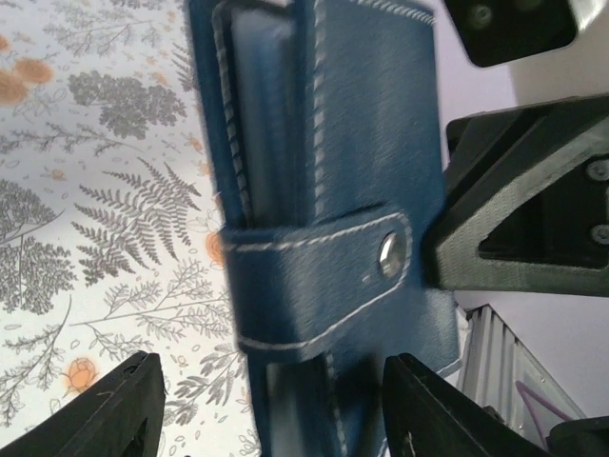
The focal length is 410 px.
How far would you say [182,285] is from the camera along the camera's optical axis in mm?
343

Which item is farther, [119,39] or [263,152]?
[119,39]

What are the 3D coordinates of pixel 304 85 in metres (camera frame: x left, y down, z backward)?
(0.000, -0.023, -0.067)

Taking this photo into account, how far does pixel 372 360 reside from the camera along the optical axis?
9.1cm

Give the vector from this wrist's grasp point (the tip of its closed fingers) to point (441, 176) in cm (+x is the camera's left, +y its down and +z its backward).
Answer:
(-4.6, -4.9, -2.7)

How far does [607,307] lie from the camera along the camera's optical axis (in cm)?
65.2

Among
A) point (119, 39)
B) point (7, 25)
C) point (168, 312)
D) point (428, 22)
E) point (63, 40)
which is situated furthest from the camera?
point (119, 39)

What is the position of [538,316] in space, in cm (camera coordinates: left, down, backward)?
(-37.5, 14.2, -69.7)

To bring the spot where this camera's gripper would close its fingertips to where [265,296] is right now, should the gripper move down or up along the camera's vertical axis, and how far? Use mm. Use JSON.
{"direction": "up", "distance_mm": 23}

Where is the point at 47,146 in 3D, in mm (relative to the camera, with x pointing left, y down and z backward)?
(215, -69, -323)

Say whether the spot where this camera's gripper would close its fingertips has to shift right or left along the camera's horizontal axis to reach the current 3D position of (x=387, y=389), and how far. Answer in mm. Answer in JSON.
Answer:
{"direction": "right", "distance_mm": 23}

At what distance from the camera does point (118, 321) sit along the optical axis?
0.290m

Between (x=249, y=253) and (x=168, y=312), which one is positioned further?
(x=168, y=312)

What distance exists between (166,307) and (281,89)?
0.957 feet

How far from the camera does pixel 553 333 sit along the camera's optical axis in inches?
27.50

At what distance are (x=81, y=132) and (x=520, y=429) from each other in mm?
639

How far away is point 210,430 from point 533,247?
9.79 inches

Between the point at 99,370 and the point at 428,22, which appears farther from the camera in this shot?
the point at 99,370

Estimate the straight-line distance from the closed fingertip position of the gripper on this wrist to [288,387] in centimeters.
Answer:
1.8

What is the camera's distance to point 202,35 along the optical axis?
65mm

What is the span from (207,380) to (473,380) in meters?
0.398

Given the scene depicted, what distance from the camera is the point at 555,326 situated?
2.273ft

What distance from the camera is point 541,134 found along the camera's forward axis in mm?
137

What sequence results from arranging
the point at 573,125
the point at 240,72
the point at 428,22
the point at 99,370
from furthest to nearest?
the point at 99,370 > the point at 573,125 > the point at 428,22 > the point at 240,72

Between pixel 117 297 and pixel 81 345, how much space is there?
0.045 meters

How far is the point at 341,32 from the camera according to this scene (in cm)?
7.2

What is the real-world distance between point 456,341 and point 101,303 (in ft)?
0.820
